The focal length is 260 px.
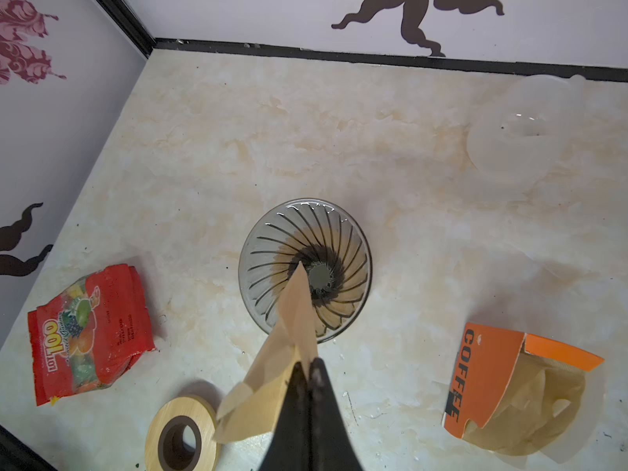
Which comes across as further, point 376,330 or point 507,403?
point 376,330

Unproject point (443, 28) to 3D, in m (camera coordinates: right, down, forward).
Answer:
(0.204, -0.306, 0.405)

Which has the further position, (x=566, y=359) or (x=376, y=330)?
(x=376, y=330)

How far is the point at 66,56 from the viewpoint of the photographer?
48.0cm

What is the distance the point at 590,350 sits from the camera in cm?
29.8

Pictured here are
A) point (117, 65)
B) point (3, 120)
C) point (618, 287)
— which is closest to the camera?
point (618, 287)

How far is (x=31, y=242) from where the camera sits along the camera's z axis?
1.671ft

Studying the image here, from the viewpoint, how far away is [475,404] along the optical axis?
0.839ft

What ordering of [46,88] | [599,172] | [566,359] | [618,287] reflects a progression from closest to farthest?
1. [566,359]
2. [618,287]
3. [599,172]
4. [46,88]

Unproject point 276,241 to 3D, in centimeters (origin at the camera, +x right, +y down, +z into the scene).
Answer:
(-3.5, 0.5, 24.0)

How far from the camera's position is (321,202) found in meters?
0.222

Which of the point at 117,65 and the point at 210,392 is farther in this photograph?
the point at 117,65

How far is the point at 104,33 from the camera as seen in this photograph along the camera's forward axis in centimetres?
52.6

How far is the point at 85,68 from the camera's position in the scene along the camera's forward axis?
1.682ft

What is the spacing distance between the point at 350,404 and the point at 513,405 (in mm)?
173

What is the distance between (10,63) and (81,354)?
46.7 cm

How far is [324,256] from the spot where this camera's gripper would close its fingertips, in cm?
17.9

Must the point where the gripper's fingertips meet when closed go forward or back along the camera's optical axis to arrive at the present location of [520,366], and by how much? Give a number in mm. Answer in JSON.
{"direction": "forward", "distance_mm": 120}

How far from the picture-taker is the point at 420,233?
1.188 ft

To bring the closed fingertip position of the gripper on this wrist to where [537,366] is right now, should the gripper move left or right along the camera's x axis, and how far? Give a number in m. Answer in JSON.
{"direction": "right", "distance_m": 0.180}

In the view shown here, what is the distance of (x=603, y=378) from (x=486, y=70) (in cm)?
40.6

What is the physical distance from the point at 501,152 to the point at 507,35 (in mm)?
184

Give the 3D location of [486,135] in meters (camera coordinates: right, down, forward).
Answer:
(0.236, -0.130, 0.363)

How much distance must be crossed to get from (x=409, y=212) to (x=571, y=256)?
0.615 feet

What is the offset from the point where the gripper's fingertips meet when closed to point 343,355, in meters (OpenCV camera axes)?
(0.040, 0.096, 0.249)

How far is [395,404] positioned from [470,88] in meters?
0.429

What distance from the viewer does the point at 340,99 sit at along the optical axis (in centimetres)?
44.0
